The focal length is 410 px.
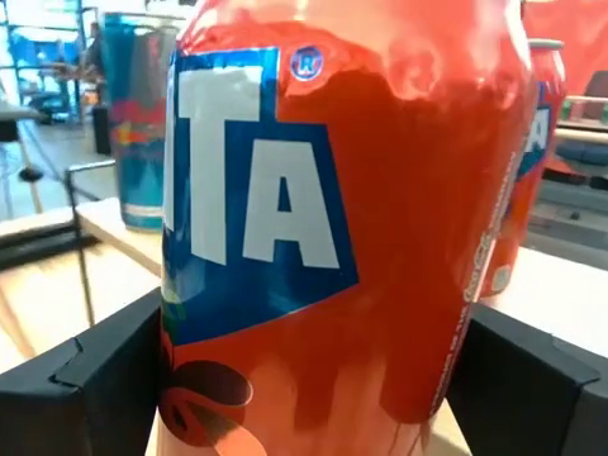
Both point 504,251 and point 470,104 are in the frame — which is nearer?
point 470,104

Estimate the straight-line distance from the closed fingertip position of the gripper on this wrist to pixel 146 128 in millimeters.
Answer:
185

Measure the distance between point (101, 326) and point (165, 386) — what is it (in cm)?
1.7

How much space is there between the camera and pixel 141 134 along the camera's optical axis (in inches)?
9.66

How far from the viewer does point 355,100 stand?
0.176 feet

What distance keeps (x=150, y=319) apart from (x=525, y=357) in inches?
2.72

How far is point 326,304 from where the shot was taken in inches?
2.45

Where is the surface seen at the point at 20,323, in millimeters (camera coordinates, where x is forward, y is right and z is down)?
(391, -291, 99)

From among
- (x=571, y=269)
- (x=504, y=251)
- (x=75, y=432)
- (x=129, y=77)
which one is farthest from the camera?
(x=571, y=269)

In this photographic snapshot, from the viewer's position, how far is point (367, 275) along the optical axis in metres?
0.061

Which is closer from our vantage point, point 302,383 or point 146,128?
point 302,383

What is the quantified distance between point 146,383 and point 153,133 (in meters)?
0.201

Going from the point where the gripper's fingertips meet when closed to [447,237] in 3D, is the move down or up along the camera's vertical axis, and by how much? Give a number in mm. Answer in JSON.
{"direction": "up", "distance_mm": 18}

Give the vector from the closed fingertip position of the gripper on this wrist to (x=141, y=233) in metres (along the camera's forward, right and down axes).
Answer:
(0.161, -0.111, -0.015)

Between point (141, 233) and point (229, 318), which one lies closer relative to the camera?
point (229, 318)

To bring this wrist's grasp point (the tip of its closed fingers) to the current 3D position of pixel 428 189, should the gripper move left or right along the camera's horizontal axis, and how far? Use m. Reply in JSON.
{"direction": "right", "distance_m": 0.018}

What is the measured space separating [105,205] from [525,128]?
0.312m

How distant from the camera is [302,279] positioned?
0.061 metres

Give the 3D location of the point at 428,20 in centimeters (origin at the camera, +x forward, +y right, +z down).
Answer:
(5.7, 1.7, -2.8)

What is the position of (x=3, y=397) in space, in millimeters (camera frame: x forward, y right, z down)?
(40, -32, 18)

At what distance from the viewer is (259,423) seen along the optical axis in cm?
6.9

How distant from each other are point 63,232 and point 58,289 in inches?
6.13

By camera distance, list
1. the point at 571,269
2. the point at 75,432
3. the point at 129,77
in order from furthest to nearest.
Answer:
the point at 571,269
the point at 129,77
the point at 75,432

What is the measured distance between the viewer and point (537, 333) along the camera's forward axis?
0.262 feet

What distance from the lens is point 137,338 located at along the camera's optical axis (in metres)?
0.074

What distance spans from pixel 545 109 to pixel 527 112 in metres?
0.147

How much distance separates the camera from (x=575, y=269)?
26.9 cm
